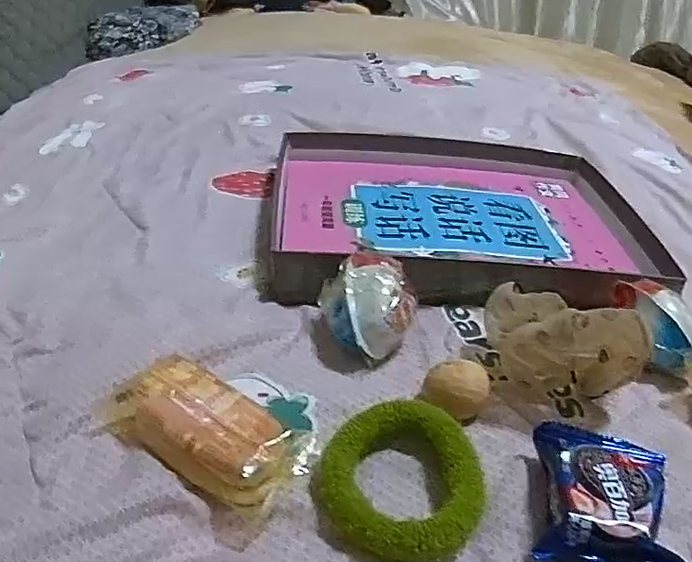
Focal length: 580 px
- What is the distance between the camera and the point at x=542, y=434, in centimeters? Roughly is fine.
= 26
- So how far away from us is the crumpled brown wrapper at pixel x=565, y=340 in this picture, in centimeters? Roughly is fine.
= 28
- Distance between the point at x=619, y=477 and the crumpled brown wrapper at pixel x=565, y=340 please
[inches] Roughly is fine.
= 3
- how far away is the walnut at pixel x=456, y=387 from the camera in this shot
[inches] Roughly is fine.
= 11
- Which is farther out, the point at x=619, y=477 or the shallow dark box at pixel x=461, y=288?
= shallow dark box at pixel x=461, y=288
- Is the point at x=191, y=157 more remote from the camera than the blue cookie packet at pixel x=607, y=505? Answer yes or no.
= Yes
